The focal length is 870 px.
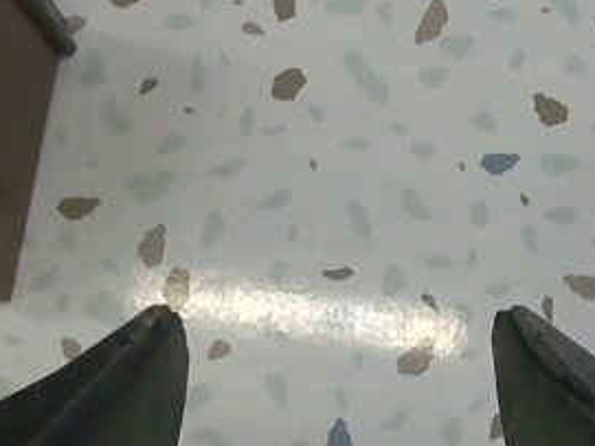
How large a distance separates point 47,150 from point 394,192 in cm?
16.6

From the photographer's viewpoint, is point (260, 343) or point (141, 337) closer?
point (141, 337)

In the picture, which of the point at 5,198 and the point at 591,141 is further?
the point at 591,141

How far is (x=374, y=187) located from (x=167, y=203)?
0.323ft

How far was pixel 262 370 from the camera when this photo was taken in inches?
15.73

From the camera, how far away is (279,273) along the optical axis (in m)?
0.408

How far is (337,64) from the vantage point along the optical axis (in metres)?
0.428

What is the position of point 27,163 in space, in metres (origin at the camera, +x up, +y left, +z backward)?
(0.027, 0.121, -0.396)

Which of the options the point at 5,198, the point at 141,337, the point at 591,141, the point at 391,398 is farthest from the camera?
the point at 591,141

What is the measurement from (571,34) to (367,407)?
21.5 cm

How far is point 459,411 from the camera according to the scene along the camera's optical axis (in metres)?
0.399

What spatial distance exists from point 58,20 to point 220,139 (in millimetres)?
91

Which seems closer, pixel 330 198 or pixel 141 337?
pixel 141 337

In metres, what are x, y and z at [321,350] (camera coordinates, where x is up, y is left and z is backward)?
(-0.059, -0.012, -0.402)

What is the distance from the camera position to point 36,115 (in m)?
0.400

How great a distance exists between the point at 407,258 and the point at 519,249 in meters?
0.055

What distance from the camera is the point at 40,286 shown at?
1.322 feet

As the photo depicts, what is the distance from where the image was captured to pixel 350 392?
1.309ft

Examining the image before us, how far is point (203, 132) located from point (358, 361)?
0.132 metres

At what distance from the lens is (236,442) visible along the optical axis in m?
0.393

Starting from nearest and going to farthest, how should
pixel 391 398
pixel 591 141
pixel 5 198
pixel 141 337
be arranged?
pixel 141 337, pixel 5 198, pixel 391 398, pixel 591 141

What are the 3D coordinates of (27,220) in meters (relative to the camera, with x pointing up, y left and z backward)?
(0.001, 0.125, -0.407)

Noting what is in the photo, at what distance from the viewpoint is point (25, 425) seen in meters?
0.092
